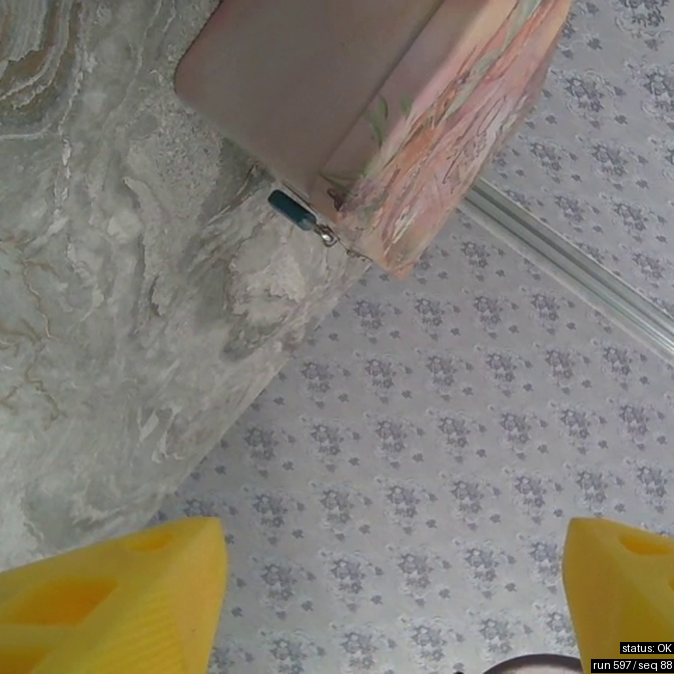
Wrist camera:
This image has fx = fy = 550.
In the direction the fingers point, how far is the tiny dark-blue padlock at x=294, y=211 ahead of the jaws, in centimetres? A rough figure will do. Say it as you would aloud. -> Twenty-five centimetres
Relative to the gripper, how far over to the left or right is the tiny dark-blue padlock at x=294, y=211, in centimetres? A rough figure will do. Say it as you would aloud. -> Left by six centimetres
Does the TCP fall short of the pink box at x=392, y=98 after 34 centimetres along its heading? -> No
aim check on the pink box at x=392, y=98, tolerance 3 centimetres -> No
